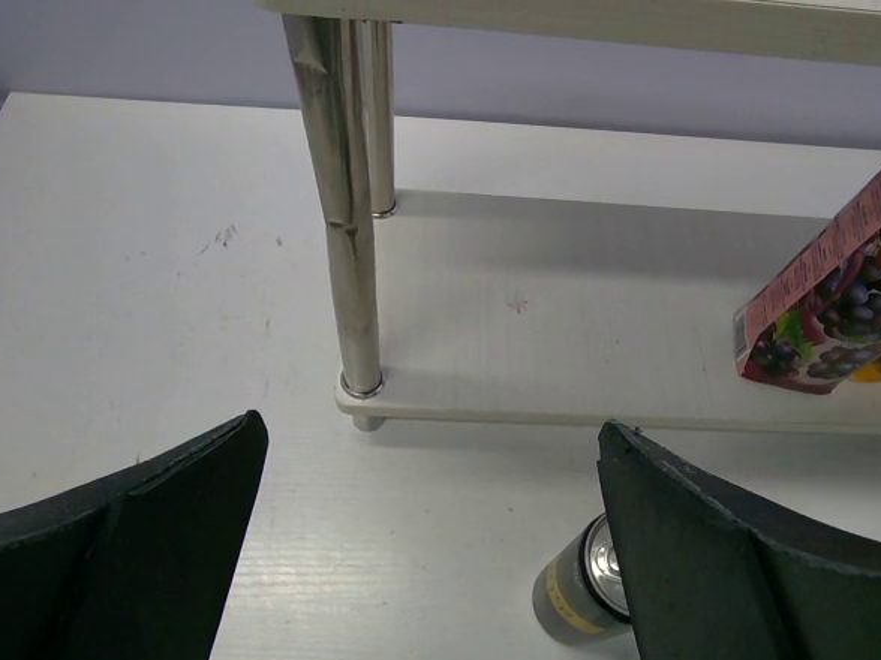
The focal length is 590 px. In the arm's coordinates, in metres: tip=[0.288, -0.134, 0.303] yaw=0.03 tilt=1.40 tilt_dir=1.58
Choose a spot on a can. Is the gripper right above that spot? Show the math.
Can: at (580, 605)
Where the gripper would land: (397, 595)
Error right in the picture ≈ 0.093 m
Error up in the picture ≈ -0.018 m
Picture right, in the arm's axes = (cos(yaw), sin(yaw)) = (cos(0.03), sin(0.03)) = (1.000, 0.030)
Picture up, in the arm's axes = (-sin(yaw), cos(yaw)) = (-0.030, 1.000)
Move = error right × picture right + error up × picture up = 0.093 × (1.000, 0.030) + (-0.018) × (-0.030, 1.000) = (0.094, -0.015) m
Goal = tip + move = (0.288, -0.134) + (0.094, -0.015) = (0.382, -0.149) m
Distance to move = √(0.094² + (-0.015)²) = 0.095 m
Lined up (within 0.02 m)? 0.095 ≥ 0.02, so no
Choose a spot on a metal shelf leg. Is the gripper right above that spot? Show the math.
Metal shelf leg: at (324, 45)
Where the gripper would land: (397, 595)
Error right in the picture ≈ -0.038 m
Error up in the picture ≈ 0.113 m
Picture right, in the arm's axes = (cos(yaw), sin(yaw)) = (cos(0.03), sin(0.03)) = (1.000, 0.030)
Picture up, in the arm's axes = (-sin(yaw), cos(yaw)) = (-0.030, 1.000)
Move = error right × picture right + error up × picture up = -0.038 × (1.000, 0.030) + 0.113 × (-0.030, 1.000) = (-0.041, 0.112) m
Goal = tip + move = (0.288, -0.134) + (-0.041, 0.112) = (0.247, -0.022) m
Distance to move = √((-0.041)² + 0.112²) = 0.119 m
Lined up (within 0.02 m)? 0.119 ≥ 0.02, so no
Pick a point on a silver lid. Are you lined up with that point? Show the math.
Silver lid: at (600, 552)
Where the gripper would land: (397, 595)
Error right in the picture ≈ 0.094 m
Error up in the picture ≈ 0.003 m
Picture right, in the arm's axes = (cos(yaw), sin(yaw)) = (cos(0.03), sin(0.03)) = (1.000, 0.030)
Picture up, in the arm's axes = (-sin(yaw), cos(yaw)) = (-0.030, 1.000)
Move = error right × picture right + error up × picture up = 0.094 × (1.000, 0.030) + 0.003 × (-0.030, 1.000) = (0.094, 0.006) m
Goal = tip + move = (0.288, -0.134) + (0.094, 0.006) = (0.382, -0.128) m
Distance to move = √(0.094² + 0.006²) = 0.094 m
Lined up (within 0.02 m)? 0.094 ≥ 0.02, so no
